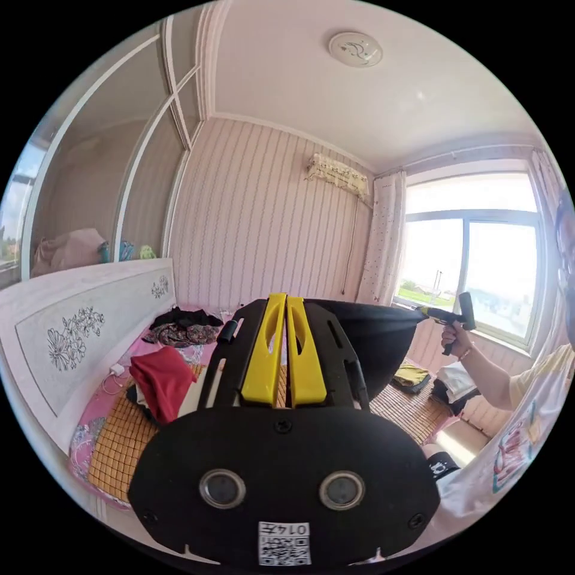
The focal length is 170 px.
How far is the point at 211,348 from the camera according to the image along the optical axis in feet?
3.502

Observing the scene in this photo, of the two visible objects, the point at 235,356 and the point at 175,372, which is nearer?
the point at 235,356

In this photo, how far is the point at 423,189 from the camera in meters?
1.886

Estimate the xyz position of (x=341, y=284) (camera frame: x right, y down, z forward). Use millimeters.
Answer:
(770, -123, 2462)

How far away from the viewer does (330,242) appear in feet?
7.442

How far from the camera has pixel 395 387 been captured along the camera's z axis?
0.904 meters

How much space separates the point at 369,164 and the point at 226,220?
2.511 metres

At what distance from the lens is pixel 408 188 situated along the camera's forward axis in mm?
2054

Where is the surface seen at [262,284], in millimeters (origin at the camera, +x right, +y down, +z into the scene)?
(-346, -94, 2072)

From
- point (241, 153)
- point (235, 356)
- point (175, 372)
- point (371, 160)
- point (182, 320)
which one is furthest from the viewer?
point (371, 160)

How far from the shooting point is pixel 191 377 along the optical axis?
0.590 m

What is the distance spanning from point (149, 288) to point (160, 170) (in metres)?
1.477

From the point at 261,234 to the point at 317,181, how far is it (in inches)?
43.13

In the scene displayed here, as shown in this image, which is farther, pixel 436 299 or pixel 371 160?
pixel 371 160

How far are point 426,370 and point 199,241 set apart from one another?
2.568 meters

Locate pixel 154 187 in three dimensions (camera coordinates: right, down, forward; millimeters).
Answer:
(-1573, -1210, 1334)

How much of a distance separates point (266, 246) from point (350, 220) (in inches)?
53.00

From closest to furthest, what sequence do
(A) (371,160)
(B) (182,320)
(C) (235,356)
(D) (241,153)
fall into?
(C) (235,356) → (B) (182,320) → (D) (241,153) → (A) (371,160)

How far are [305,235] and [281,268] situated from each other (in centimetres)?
53.9

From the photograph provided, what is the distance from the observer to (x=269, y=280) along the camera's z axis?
6.857 feet

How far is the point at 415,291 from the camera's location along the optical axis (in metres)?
2.028

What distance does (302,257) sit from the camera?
2.173 metres

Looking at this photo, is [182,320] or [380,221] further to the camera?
[380,221]
